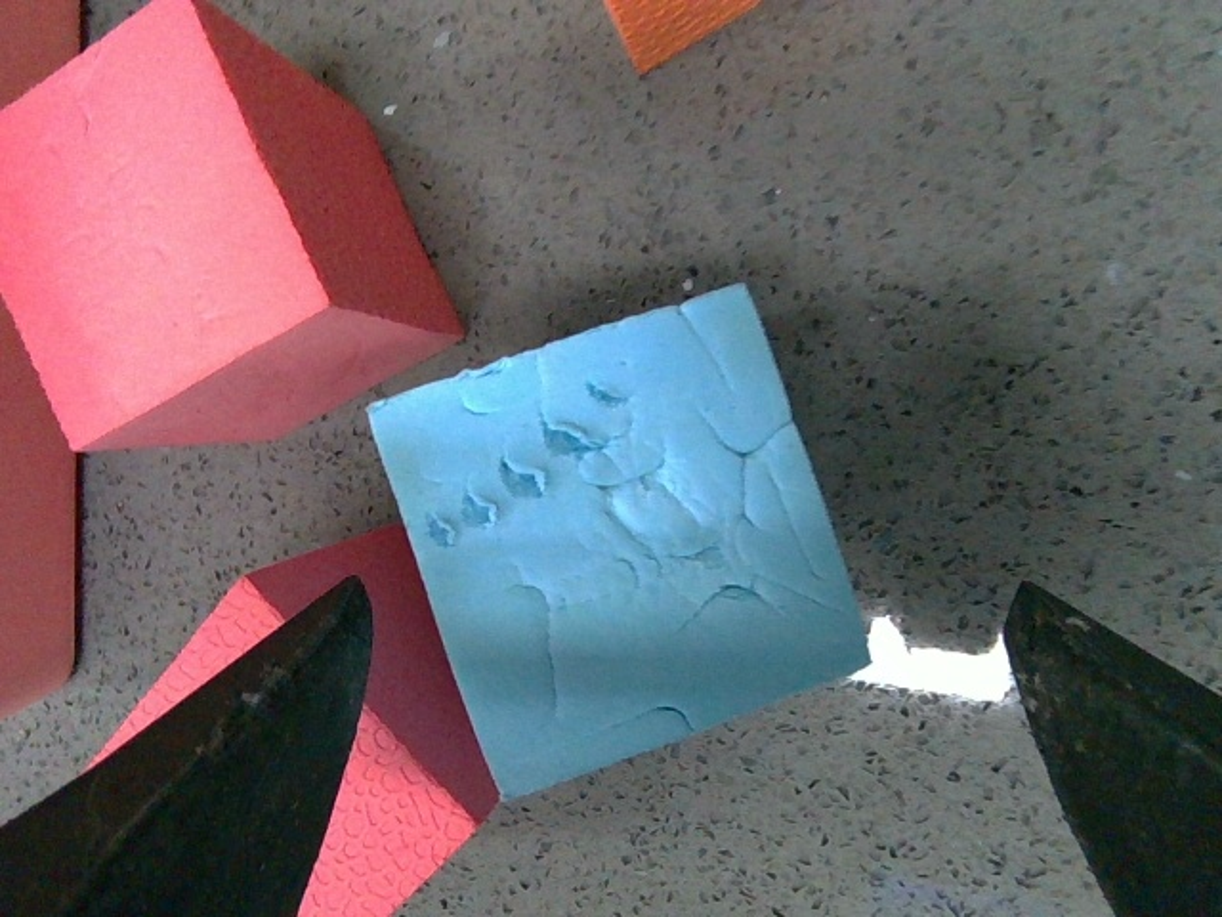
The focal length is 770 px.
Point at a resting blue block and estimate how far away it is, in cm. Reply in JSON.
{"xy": [608, 497], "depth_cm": 10.6}
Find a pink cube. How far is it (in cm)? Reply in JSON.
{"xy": [218, 272], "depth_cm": 12.3}
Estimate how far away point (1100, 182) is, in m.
0.15
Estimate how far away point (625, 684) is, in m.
0.10
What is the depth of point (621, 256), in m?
0.17
